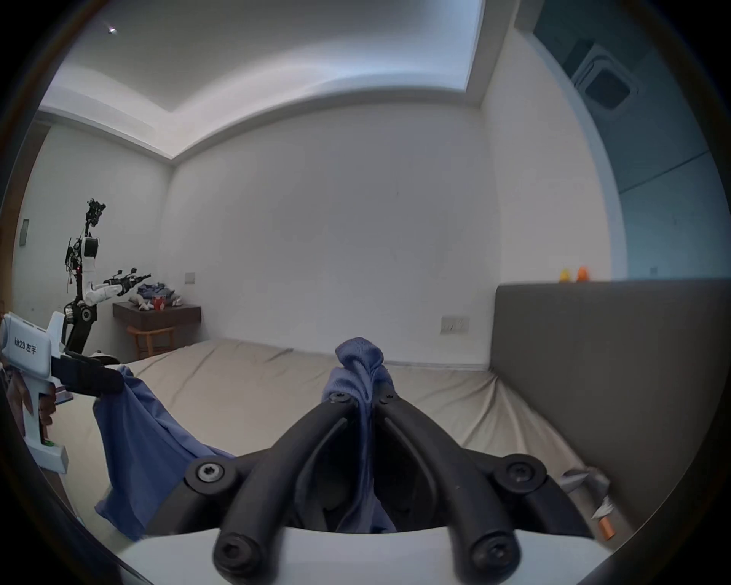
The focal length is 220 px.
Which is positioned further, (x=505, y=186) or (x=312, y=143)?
(x=312, y=143)

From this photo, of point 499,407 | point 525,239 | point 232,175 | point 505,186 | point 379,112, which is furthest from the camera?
point 232,175

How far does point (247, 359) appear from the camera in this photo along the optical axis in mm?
1112

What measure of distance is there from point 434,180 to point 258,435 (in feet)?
4.986

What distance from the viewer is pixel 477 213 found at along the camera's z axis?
1.150 m

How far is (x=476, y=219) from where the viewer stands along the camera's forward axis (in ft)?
3.782

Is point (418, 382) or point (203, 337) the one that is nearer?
point (418, 382)

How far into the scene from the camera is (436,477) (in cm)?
4.3

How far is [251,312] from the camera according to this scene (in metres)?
1.416

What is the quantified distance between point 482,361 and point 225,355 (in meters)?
1.580

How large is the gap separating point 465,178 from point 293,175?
1163mm

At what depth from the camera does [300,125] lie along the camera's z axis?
1.319 m

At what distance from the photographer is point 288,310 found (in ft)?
4.465

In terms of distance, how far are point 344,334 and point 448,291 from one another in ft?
2.204

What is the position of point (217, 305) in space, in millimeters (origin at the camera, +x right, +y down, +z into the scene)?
(-1195, 102, 1480)

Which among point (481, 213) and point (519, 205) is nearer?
point (519, 205)

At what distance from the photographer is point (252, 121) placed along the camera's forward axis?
130.1 centimetres

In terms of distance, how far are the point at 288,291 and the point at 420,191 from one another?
1057 mm

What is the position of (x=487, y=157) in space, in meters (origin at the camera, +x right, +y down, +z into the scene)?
(0.814, -0.909, 1.112)

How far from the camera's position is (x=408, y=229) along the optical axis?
4.024 feet

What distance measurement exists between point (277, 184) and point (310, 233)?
492mm

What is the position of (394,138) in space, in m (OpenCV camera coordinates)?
(0.194, -1.048, 1.215)

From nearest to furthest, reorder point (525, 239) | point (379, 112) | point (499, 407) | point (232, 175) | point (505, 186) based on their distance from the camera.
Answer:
point (499, 407) → point (525, 239) → point (505, 186) → point (379, 112) → point (232, 175)
